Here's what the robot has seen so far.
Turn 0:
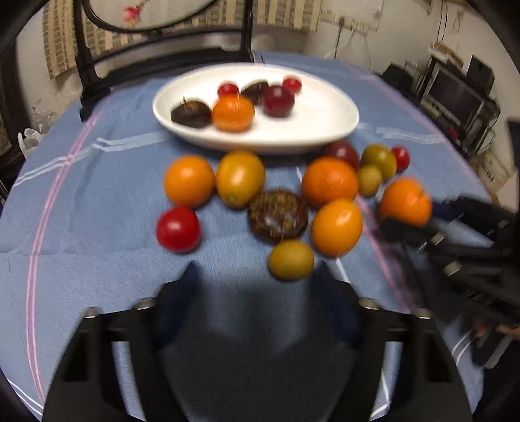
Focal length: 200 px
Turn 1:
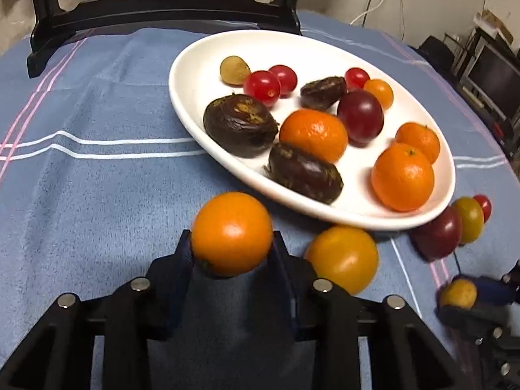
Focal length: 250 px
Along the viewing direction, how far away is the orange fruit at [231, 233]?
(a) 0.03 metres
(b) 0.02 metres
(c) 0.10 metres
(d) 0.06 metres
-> c
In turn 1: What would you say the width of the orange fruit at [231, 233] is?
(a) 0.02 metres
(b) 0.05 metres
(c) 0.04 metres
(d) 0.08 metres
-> c
